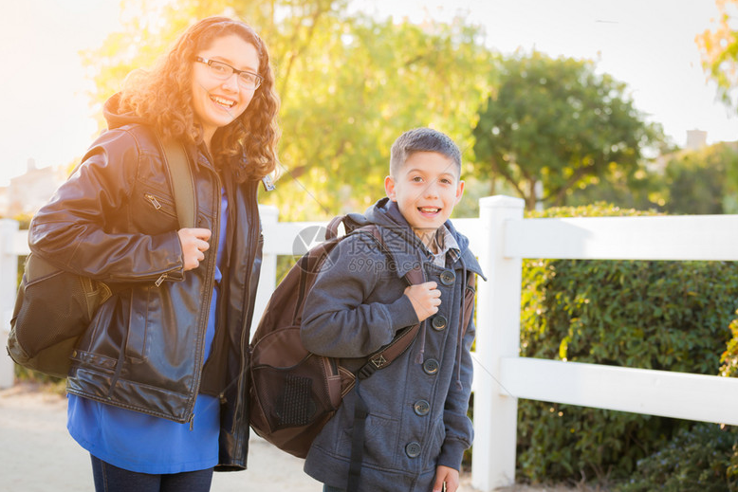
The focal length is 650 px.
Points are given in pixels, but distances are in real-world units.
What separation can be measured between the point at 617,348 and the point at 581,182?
36.3 meters

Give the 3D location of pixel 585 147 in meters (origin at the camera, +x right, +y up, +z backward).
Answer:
(12.20, 5.55, -36.90)

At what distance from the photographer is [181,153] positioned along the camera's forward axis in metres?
1.73

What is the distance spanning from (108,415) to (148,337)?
0.72 feet

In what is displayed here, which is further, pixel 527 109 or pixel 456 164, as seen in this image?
pixel 527 109

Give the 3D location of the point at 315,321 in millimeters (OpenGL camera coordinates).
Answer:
(-141, -200, -1718)

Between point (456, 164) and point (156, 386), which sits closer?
point (156, 386)

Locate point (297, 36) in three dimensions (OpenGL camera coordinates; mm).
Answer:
(-1434, 4197, -13115)

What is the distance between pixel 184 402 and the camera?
1.62 metres

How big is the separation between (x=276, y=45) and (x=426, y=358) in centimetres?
1194

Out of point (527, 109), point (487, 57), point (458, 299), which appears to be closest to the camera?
point (458, 299)

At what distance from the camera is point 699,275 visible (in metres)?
3.77

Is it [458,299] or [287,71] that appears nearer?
[458,299]

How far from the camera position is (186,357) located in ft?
5.33

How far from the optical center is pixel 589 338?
375 cm

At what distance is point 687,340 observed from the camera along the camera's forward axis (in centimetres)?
363

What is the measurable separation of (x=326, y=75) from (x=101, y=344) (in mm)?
12679

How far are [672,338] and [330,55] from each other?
37.8 ft

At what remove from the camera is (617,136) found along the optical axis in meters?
36.9

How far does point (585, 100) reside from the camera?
3723 centimetres

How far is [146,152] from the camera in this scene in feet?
5.46

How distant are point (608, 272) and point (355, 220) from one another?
7.74 feet

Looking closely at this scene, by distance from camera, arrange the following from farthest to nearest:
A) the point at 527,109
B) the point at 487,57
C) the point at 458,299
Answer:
the point at 527,109 → the point at 487,57 → the point at 458,299
